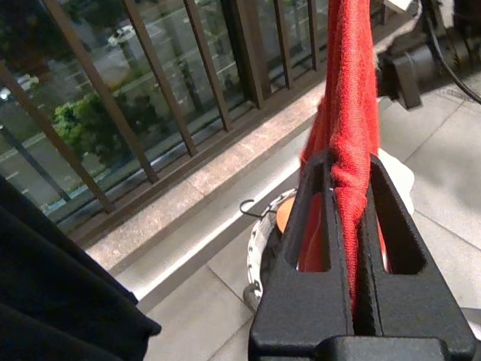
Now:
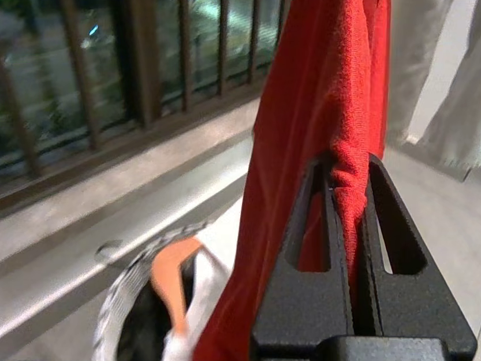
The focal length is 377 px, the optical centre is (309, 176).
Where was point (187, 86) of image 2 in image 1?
[287, 63]
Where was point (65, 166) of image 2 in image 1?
[209, 144]
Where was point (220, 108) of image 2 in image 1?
[316, 79]
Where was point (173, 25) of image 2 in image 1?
[272, 18]
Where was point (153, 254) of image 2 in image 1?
[277, 206]
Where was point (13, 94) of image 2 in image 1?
[174, 99]
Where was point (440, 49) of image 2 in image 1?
out of view
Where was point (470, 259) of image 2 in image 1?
out of view
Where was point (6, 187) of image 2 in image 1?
[176, 162]
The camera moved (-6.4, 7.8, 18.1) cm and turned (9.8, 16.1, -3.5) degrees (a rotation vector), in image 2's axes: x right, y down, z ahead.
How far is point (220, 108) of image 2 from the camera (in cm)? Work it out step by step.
In image 1: (316, 79)
Lens distortion: small
Without the rotation = (316, 79) rotated by (-9.8, -16.1, 3.5) degrees = (213, 141)
Disparity in y = 141 - 108 = 33 px
Pixels from centre = 141 - 176 = -35 px
Depth = (focal length × move down - pixels from centre × move ahead) / disparity = (377 × 7.8 - (-35) × 18.1) / 33 = (2940.6 - (-633.5)) / 33 = 3574.1 / 33 = 108.3 cm
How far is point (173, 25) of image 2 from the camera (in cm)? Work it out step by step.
In image 1: (272, 18)
Lens distortion: small
Without the rotation = (272, 18) rotated by (-9.8, -16.1, 3.5) degrees = (172, 77)
Disparity in y = 77 - 25 = 52 px
Pixels from centre = 77 - 176 = -99 px
Depth = (focal length × move down - pixels from centre × move ahead) / disparity = (377 × 7.8 - (-99) × 18.1) / 52 = (2940.6 - (-1791.9)) / 52 = 4732.5 / 52 = 91.0 cm
